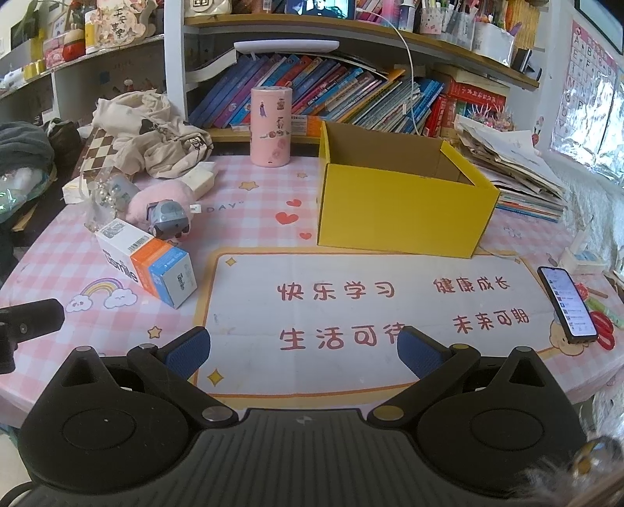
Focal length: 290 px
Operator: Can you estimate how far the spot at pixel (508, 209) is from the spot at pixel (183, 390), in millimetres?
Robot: Just about 720 millimetres.
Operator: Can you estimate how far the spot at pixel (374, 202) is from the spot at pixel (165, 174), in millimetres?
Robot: Just about 419 millimetres.
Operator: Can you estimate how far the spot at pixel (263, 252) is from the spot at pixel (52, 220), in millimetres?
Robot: Just about 451 millimetres.
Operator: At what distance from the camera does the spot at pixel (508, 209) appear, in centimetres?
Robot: Around 54.7 centimetres.
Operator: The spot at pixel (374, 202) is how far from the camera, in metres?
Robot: It's about 0.344 metres away.
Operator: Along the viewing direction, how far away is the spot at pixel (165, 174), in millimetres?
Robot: The spot at pixel (165, 174) sits about 528 millimetres away.
